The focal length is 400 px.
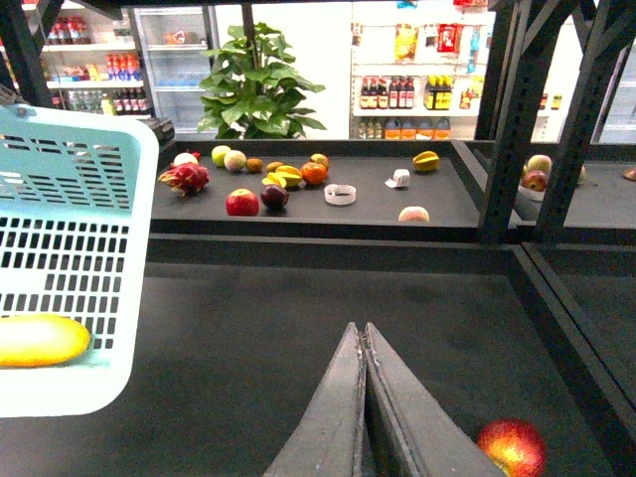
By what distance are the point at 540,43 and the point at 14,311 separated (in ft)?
2.885

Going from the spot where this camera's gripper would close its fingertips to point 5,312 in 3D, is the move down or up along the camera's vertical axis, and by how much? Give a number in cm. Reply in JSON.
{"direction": "down", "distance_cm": 6.6}

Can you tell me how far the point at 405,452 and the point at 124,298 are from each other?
1.157ft

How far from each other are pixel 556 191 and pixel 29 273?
0.957 m

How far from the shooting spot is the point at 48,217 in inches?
21.40

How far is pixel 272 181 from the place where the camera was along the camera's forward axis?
51.45 inches

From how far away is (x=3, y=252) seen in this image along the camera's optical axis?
52.7cm

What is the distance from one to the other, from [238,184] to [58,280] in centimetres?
89.0

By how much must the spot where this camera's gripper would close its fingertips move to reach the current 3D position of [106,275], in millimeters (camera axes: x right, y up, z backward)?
(-293, -21, -429)

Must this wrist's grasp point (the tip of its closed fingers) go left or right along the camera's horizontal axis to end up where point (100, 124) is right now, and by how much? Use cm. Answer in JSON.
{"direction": "left", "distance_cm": 23.4}

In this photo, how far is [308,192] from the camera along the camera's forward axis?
1.309 meters

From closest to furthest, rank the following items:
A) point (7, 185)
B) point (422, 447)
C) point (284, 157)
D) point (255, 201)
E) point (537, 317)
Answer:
point (422, 447), point (7, 185), point (537, 317), point (255, 201), point (284, 157)

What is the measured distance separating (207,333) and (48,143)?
1.420ft

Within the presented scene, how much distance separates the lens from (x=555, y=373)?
2.125ft

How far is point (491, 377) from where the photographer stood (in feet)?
2.120

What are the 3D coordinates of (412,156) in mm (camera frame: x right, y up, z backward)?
(377, 347, -1582)

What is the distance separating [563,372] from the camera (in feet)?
2.088

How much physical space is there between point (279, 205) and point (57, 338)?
0.805 metres

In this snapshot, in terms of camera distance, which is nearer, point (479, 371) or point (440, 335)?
point (479, 371)

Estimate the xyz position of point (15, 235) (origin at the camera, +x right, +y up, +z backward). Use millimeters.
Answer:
(-420, 11, -542)

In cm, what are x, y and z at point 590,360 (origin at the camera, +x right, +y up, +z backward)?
(41.3, -17.8, -59.4)

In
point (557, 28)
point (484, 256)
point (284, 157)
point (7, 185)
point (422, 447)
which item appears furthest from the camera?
point (284, 157)

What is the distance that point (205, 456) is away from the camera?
54.4 cm

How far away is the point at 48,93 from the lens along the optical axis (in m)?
0.876

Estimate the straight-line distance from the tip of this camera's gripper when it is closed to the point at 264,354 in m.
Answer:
0.636

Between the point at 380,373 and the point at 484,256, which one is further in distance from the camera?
the point at 484,256

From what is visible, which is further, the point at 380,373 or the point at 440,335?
the point at 440,335
